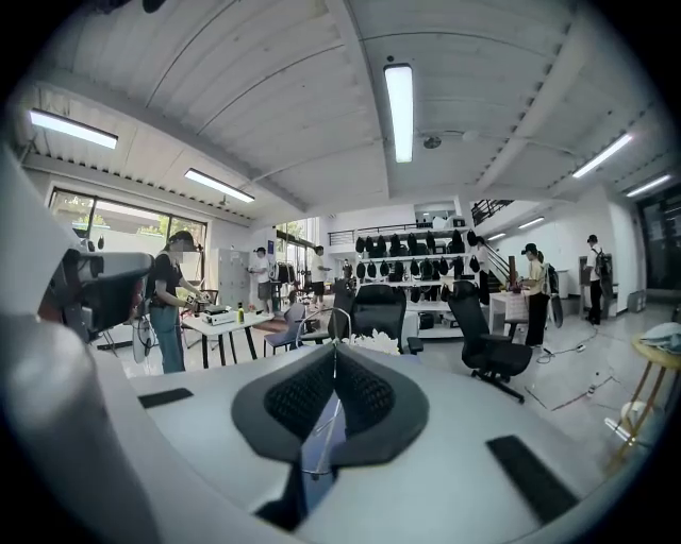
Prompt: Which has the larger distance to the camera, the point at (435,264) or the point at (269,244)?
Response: the point at (269,244)

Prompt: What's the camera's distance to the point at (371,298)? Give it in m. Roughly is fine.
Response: 1.5 meters

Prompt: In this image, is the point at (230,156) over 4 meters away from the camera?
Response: nope

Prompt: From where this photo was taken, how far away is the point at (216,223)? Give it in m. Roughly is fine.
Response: 3.4 meters

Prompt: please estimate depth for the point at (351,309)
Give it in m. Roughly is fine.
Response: 1.4 meters

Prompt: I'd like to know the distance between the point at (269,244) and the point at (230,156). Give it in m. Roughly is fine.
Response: 3.3 meters

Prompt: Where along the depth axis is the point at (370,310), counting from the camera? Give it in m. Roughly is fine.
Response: 1.5 meters

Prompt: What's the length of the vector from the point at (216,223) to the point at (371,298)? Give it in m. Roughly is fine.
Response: 4.2 meters

